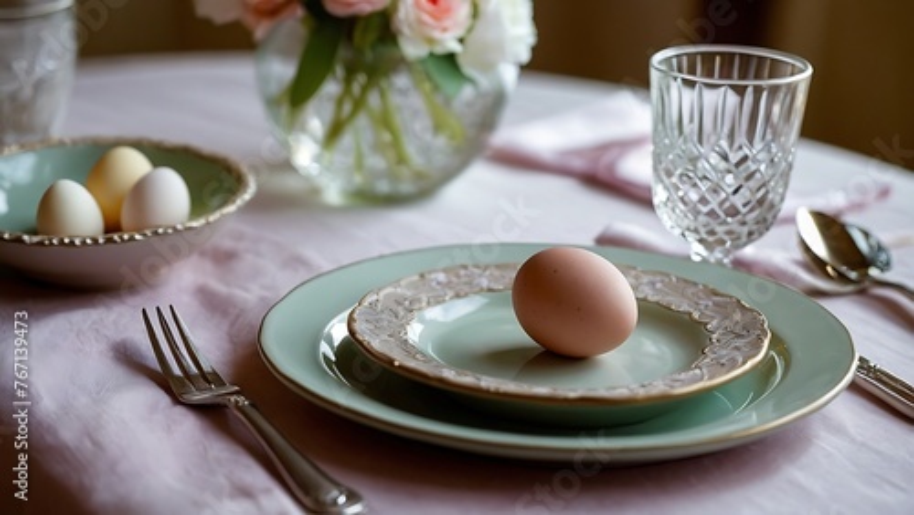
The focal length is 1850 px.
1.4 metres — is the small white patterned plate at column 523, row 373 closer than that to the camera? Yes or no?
yes
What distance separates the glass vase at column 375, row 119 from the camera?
1.112 metres
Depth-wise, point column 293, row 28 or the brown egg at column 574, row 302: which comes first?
the brown egg at column 574, row 302
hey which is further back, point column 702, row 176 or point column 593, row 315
point column 702, row 176
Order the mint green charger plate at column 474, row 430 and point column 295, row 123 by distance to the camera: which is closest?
the mint green charger plate at column 474, row 430
